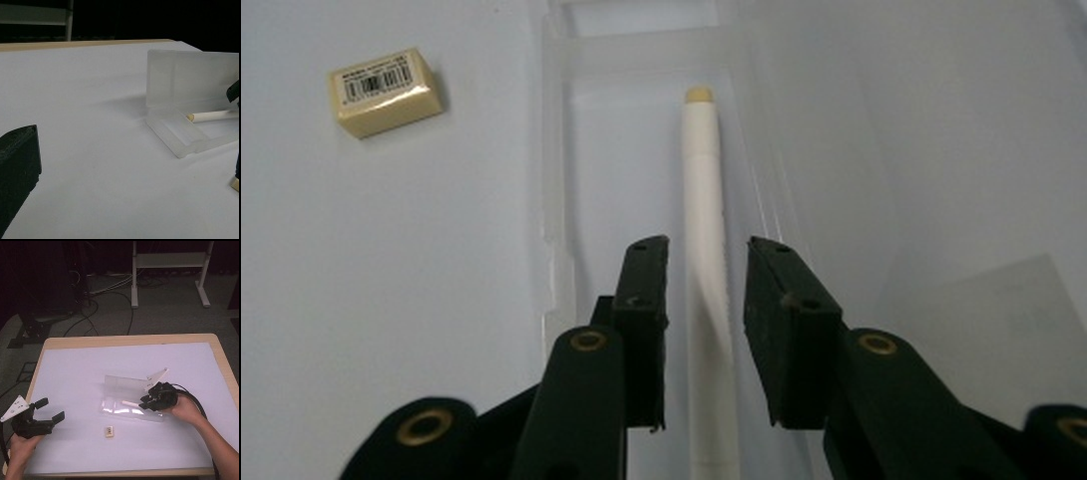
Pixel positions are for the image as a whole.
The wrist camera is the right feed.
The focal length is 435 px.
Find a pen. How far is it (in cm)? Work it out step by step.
Position in the image: (706, 200)
Edges: (689, 283), (727, 282)
Span in pixels = √((727 − 689)² + (283 − 282)²) = 38 px
Actual span ≈ 1.1 cm
Depth = focal length × actual span / span in pixels = 435 × 1.1 / 38 = 12.6 cm
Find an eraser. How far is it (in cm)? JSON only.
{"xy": [385, 90], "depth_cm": 15.2}
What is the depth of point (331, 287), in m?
0.140
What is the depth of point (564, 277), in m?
0.141
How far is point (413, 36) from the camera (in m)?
0.177
